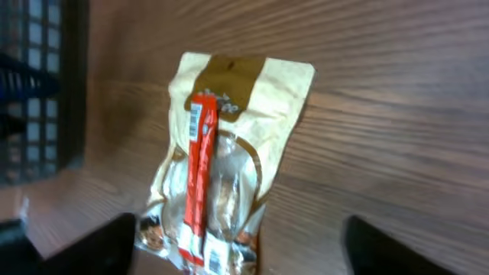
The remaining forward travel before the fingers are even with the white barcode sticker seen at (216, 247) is 85 mm.
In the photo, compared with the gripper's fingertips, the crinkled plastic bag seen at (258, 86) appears higher.
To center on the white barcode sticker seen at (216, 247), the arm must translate left.
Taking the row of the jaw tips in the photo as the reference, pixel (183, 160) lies above it.
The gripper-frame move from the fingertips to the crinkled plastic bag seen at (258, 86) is 13 mm right, 23 mm up and 134 mm forward.
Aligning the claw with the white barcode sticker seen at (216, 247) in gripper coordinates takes 23 mm left and 108 mm down.
